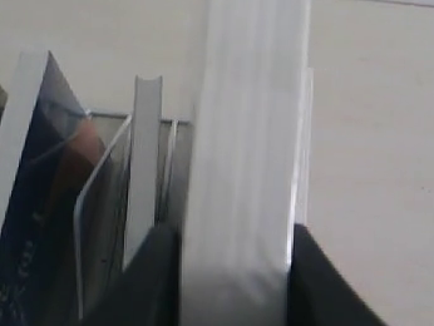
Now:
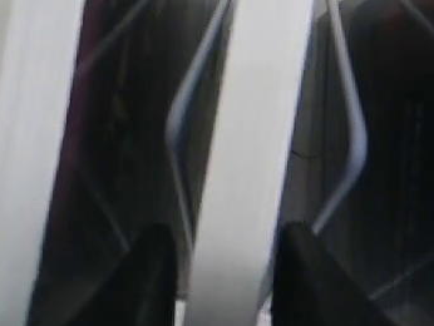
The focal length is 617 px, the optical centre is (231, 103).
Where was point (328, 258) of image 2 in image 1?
on the gripper
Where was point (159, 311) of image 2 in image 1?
on the gripper
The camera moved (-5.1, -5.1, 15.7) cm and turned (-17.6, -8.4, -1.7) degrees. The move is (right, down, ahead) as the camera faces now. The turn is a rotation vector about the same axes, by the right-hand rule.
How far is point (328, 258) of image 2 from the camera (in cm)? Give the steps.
In image 1: it moves with the camera, so can't triangulate
Depth by eye ≈ 10.2 cm
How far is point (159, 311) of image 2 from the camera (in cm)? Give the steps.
In image 1: it moves with the camera, so can't triangulate
Depth by eye ≈ 9.0 cm
